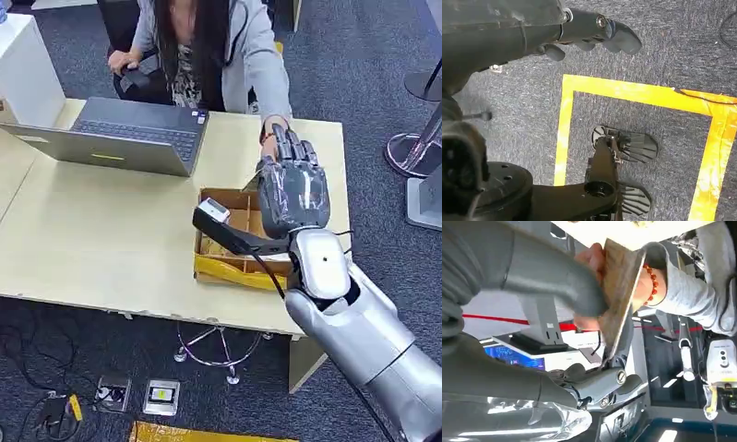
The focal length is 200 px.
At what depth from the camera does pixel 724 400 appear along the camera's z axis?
1605 millimetres

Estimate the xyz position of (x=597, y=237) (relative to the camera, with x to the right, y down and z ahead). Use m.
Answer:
(0.022, -0.247, 0.521)

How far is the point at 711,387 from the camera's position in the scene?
1.560 metres

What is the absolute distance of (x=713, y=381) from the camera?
4.956 feet

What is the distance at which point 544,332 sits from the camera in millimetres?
1194

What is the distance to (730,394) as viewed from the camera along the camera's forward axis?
1.558 meters

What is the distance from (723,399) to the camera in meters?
1.605

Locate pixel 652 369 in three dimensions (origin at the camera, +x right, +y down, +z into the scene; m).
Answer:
(1.868, 1.127, 5.805)

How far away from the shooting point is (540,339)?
1.176 meters

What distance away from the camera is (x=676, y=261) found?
2603mm

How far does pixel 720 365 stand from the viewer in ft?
4.856

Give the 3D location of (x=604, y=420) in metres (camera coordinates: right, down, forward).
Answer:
(0.190, 1.116, 2.472)
